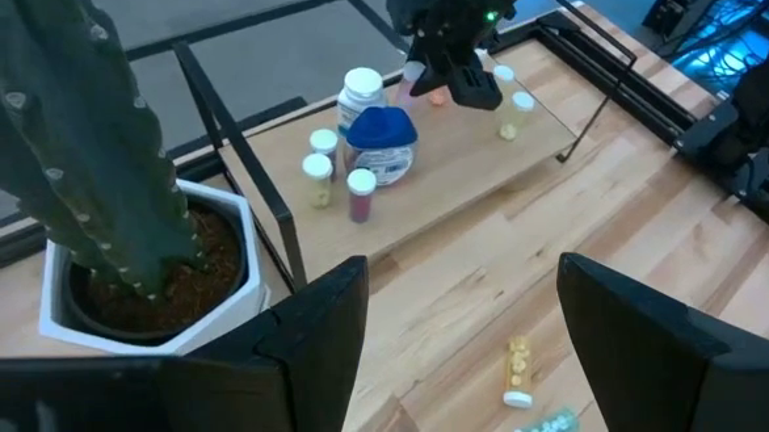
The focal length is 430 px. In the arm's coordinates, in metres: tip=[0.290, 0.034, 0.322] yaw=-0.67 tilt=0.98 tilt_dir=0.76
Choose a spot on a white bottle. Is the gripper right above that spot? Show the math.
White bottle: pixel (362, 92)
Where the gripper would land: (359, 431)
Offset right in the picture ~ -0.033 m
Offset up in the picture ~ 0.291 m
Picture right, in the arm's axes = (cos(yaw), sin(yaw)) = (cos(-0.67), sin(-0.67)) = (0.784, -0.621)
Picture up, in the arm's axes = (-sin(yaw), cos(yaw)) = (0.621, 0.784)
Move = offset right * picture right + offset up * picture up = -0.033 * (0.784, -0.621) + 0.291 * (0.621, 0.784) = (0.155, 0.249) m
Goal = tip + move = (0.290, 0.034) + (0.155, 0.249) = (0.445, 0.283) m
Distance to move = sqrt(0.155**2 + 0.249**2) = 0.293 m
Lined up (within 0.02 m)? 0.293 >= 0.02, so no
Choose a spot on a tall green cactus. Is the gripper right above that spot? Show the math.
Tall green cactus: pixel (85, 164)
Where the gripper would land: (359, 431)
Offset right in the picture ~ -0.135 m
Offset up in the picture ~ 0.059 m
Picture right, in the arm's axes = (cos(yaw), sin(yaw)) = (cos(-0.67), sin(-0.67)) = (0.784, -0.621)
Picture up, in the arm's axes = (-sin(yaw), cos(yaw)) = (0.621, 0.784)
Move = offset right * picture right + offset up * picture up = -0.135 * (0.784, -0.621) + 0.059 * (0.621, 0.784) = (-0.069, 0.130) m
Goal = tip + move = (0.290, 0.034) + (-0.069, 0.130) = (0.221, 0.164) m
Distance to move = sqrt((-0.069)**2 + 0.130**2) = 0.147 m
Lined up (within 0.02 m)? 0.147 >= 0.02, so no
